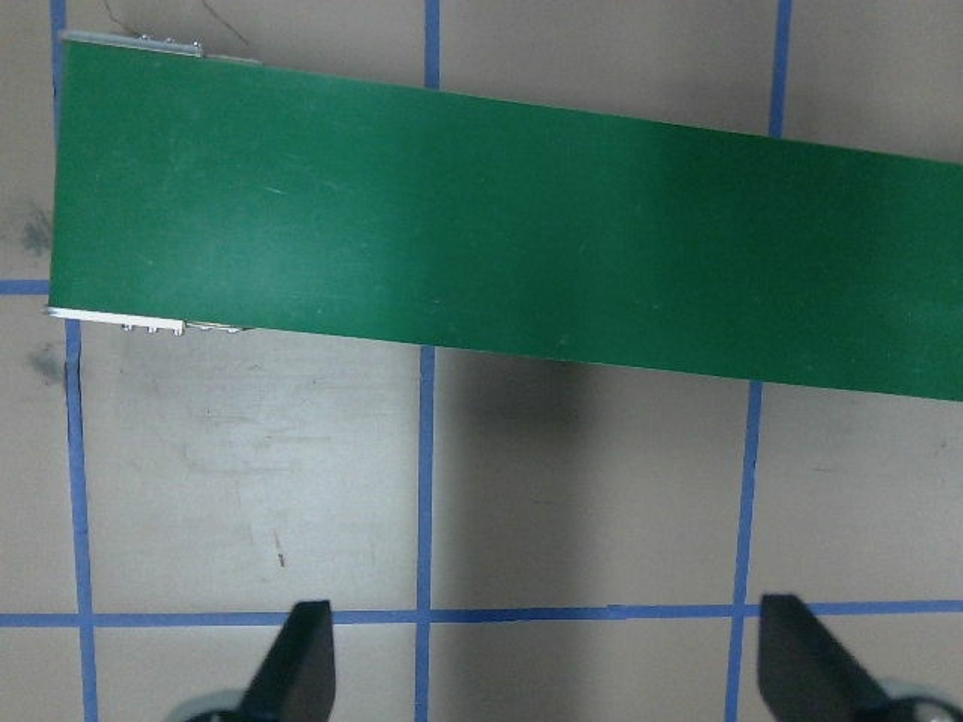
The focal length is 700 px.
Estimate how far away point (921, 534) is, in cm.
54.0
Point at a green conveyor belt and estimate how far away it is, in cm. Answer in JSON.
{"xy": [235, 194], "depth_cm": 40.6}
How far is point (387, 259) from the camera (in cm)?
41.7
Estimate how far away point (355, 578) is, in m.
0.51
